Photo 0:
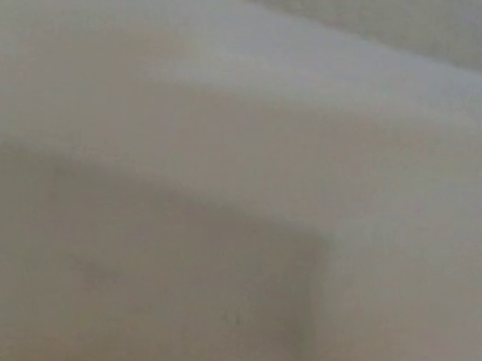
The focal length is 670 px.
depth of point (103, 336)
16 cm
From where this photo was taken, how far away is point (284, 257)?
17 cm
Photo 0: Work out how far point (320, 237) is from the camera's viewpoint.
17 cm
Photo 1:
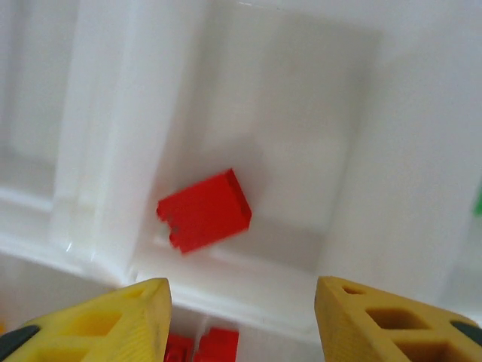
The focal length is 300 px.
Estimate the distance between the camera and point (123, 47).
10 cm
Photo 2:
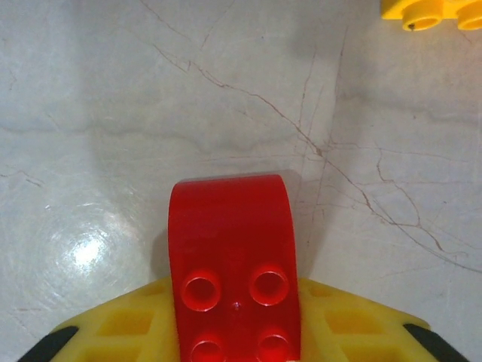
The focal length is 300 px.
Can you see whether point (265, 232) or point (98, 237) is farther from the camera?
point (98, 237)
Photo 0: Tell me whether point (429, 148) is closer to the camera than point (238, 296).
yes
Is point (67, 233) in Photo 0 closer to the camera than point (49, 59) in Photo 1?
yes
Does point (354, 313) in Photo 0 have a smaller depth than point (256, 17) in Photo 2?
no
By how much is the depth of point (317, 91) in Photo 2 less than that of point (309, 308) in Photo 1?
6 cm
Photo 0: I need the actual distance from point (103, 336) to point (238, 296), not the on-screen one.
3 cm
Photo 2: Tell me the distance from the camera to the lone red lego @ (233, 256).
7 cm
